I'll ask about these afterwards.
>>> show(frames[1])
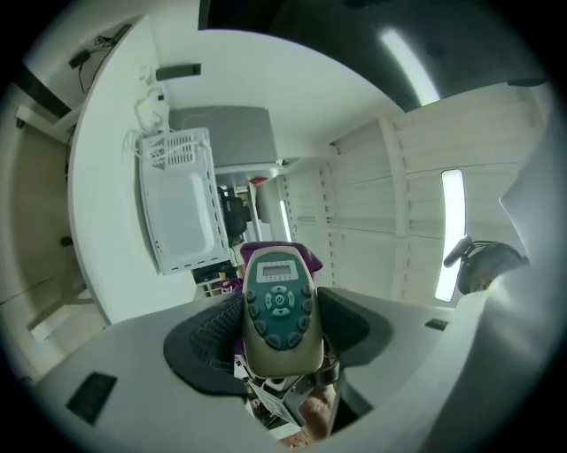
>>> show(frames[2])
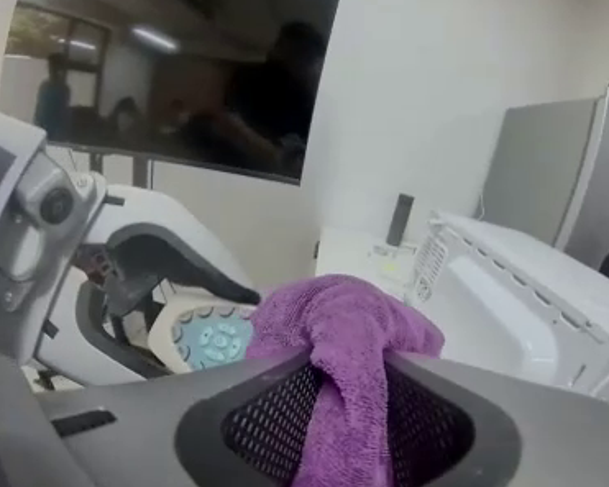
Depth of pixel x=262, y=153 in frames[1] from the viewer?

around 3 ft

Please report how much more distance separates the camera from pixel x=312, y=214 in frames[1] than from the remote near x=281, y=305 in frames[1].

around 10 ft

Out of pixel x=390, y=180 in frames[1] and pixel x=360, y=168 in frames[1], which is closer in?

pixel x=390, y=180 in frames[1]

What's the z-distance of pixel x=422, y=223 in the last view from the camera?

around 3 ft

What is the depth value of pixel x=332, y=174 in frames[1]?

around 8 ft

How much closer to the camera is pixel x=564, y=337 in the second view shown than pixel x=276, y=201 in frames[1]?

13 ft

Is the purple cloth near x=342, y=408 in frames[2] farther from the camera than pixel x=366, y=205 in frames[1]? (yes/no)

no

